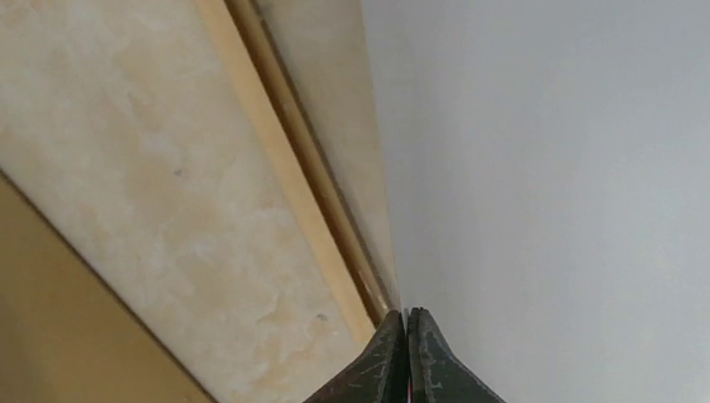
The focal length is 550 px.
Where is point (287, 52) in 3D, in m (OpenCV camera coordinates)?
(-0.030, -0.069, 0.267)

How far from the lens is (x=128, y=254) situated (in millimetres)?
334

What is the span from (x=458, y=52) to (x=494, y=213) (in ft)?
0.234

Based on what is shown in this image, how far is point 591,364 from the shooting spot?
24.9 centimetres

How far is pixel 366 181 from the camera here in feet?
0.891

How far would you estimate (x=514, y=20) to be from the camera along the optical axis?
0.221 m

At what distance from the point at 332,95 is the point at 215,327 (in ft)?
0.511

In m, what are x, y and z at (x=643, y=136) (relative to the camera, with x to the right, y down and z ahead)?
(0.119, -0.027, 0.216)

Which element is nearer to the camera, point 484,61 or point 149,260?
point 484,61

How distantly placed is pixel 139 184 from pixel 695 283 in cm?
28.7

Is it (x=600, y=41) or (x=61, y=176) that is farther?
(x=61, y=176)

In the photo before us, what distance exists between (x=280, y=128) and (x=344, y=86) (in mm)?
36

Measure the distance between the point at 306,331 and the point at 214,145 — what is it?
0.365 feet

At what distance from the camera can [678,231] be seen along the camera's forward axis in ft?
0.729

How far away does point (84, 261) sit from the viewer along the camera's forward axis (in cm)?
34.7

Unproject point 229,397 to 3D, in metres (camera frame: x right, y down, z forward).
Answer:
(-0.077, 0.121, 0.341)

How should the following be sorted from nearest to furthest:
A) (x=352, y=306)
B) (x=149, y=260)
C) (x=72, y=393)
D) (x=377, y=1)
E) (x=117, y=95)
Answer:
1. (x=377, y=1)
2. (x=352, y=306)
3. (x=117, y=95)
4. (x=149, y=260)
5. (x=72, y=393)

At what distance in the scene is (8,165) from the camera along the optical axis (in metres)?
0.344

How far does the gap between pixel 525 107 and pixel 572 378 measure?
0.134 m

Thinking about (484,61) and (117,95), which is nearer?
(484,61)

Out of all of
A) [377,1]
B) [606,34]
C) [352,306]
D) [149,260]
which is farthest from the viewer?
[149,260]

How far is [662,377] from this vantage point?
242mm

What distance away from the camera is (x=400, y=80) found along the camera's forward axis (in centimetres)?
24.7
